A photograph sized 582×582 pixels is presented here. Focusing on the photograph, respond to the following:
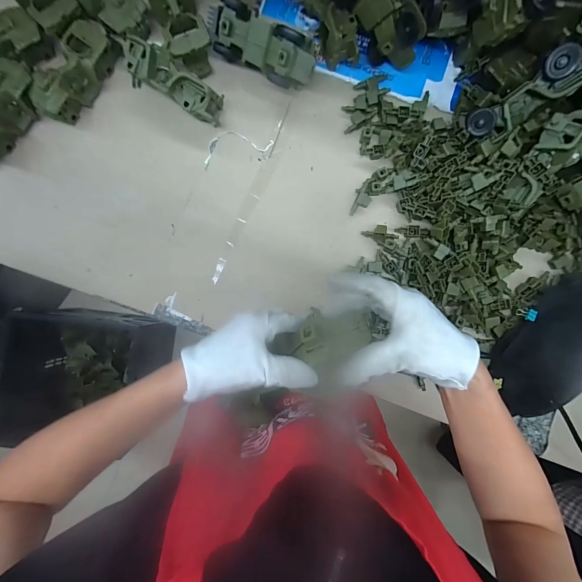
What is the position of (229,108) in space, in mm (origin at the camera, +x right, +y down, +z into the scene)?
(-119, -351, 556)

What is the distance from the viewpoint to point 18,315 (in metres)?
0.877

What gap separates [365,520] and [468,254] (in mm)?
480

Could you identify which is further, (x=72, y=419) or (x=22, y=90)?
(x=22, y=90)

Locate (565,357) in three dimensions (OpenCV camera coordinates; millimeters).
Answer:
(434, 106, 456)

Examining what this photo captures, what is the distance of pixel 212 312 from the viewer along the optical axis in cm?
56.1

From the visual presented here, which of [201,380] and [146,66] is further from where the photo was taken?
[146,66]

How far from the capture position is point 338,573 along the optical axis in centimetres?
15.9

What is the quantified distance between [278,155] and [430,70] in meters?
0.348

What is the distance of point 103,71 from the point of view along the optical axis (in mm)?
534

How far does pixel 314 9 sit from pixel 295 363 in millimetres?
644

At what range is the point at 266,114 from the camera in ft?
1.848

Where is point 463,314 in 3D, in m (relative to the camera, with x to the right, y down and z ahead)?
(0.318, 0.044, 0.532)

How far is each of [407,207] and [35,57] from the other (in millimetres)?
743

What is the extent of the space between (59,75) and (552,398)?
0.987m

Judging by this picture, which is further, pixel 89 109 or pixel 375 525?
pixel 89 109

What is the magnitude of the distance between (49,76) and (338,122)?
51.3 centimetres

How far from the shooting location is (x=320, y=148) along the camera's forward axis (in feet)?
1.868

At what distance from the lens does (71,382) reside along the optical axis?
1.039 metres

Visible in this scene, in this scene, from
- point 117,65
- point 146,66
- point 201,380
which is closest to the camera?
point 201,380

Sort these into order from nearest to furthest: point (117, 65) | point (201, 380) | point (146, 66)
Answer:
point (201, 380) < point (146, 66) < point (117, 65)

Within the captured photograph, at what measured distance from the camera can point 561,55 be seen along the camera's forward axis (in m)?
0.426

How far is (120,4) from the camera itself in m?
0.504
